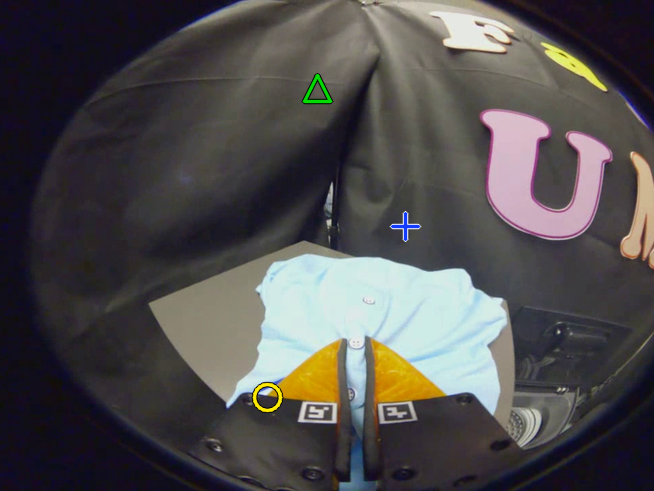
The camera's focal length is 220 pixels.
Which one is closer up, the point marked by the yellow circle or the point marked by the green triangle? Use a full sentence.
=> Of the point marked by the yellow circle and the point marked by the green triangle, the one in front from the camera's view is the point marked by the yellow circle.
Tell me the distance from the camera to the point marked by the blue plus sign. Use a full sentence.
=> The camera's distance to the point marked by the blue plus sign comes out to 19.2 inches.
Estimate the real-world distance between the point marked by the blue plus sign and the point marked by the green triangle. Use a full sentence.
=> Taking depth into account, the point marked by the blue plus sign and the point marked by the green triangle are 15.6 inches apart.
